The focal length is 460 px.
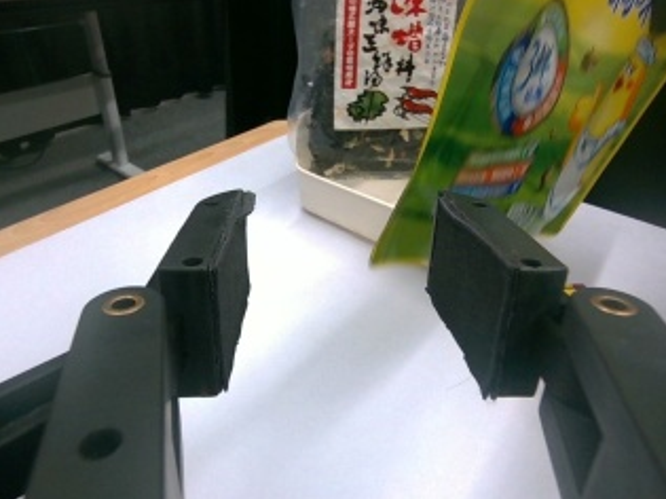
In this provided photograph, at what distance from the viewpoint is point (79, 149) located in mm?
2032

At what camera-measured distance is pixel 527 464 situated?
0.867 ft

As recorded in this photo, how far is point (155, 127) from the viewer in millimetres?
2293

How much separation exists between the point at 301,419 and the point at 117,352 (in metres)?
0.230

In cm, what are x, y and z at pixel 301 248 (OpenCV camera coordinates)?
(-2.9, -0.1, 41.4)

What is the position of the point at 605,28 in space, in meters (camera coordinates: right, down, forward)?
(0.099, -0.081, 0.171)

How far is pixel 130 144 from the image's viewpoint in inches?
82.63

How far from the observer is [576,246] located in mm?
449

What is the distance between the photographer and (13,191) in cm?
169.8

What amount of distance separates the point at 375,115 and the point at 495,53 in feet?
0.910

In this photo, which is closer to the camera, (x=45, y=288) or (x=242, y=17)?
(x=45, y=288)

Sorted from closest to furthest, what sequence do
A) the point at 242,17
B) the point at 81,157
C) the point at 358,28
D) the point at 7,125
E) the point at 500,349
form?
the point at 500,349, the point at 358,28, the point at 242,17, the point at 7,125, the point at 81,157

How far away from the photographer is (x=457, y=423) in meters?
0.282

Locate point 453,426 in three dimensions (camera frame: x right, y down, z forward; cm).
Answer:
(7.3, 10.7, 28.1)

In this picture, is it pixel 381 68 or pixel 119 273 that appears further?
pixel 381 68

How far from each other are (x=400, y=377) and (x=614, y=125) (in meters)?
0.188

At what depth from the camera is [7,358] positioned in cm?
29.2

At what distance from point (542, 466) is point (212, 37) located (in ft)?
8.923

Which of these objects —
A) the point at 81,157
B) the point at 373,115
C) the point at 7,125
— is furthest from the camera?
the point at 81,157

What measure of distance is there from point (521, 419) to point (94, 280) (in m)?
0.327

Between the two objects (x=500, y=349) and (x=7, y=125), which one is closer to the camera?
(x=500, y=349)

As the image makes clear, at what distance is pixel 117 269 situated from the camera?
1.221 feet

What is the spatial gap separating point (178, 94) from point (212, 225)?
270.9cm
